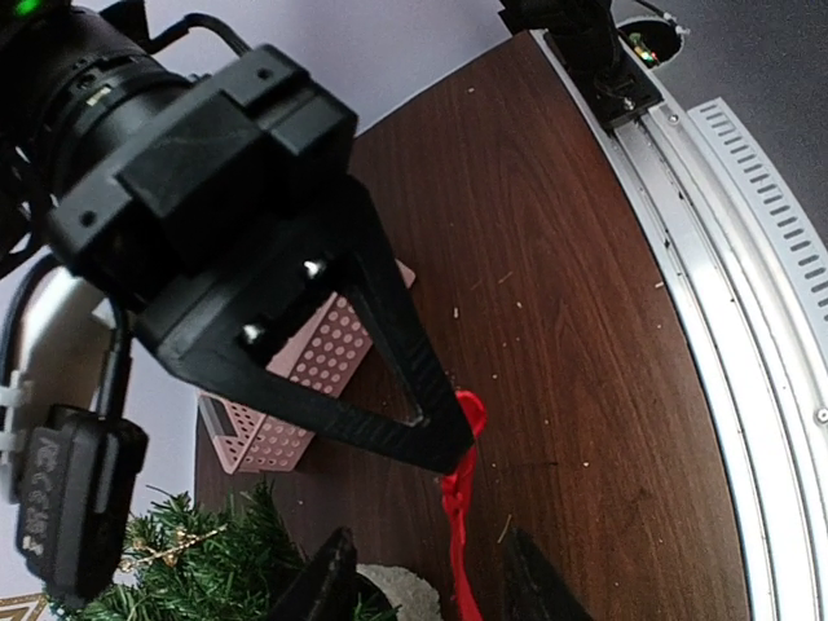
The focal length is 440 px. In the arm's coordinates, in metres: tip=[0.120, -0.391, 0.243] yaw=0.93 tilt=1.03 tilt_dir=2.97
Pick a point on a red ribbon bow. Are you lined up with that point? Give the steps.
Red ribbon bow: at (453, 498)
Spot straight below the gripper: (628, 516)
Error right in the picture ≈ -0.013 m
Error up in the picture ≈ 0.014 m
Picture right, in the arm's axes = (cos(yaw), sin(yaw)) = (cos(0.93), sin(0.93)) = (0.598, 0.802)
Picture up, in the arm's axes = (-sin(yaw), cos(yaw)) = (-0.802, 0.598)
Move = error right × picture right + error up × picture up = -0.013 × (0.598, 0.802) + 0.014 × (-0.802, 0.598) = (-0.019, -0.002) m
Goal = tip + move = (0.120, -0.391) + (-0.019, -0.002) = (0.101, -0.393) m
Length of the move = √((-0.019)² + (-0.002)²) = 0.019 m
Lined up (within 0.02 m)? 0.019 < 0.02, so yes
